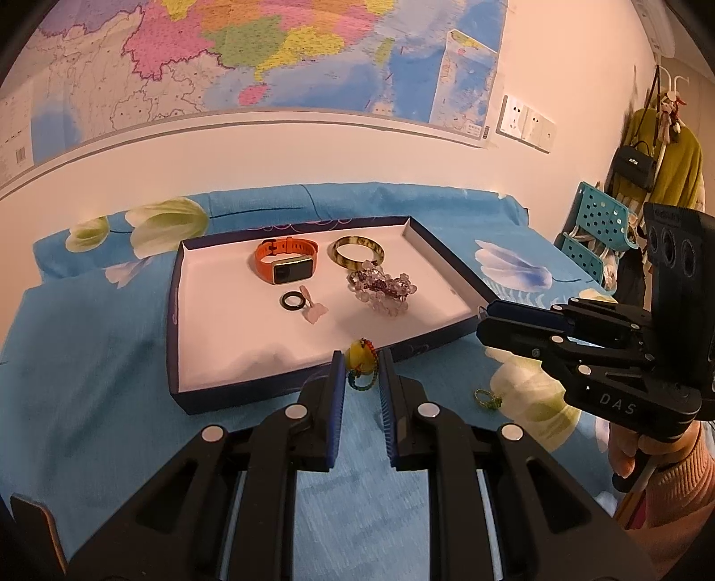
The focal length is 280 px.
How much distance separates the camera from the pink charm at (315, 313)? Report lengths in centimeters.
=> 24 cm.
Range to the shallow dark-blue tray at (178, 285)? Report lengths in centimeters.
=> 22 cm.
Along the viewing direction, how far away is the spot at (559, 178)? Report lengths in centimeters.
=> 63 cm.
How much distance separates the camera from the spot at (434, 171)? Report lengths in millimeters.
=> 455 mm.
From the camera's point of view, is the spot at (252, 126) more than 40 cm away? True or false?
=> False.
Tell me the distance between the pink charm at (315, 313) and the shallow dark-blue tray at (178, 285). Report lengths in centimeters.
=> 13 cm.
